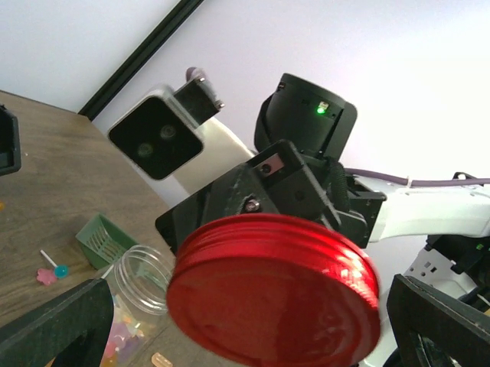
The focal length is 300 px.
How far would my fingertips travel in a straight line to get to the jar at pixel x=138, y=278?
~199 mm
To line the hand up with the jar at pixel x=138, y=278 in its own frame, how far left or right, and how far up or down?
97 mm left; 113 mm down
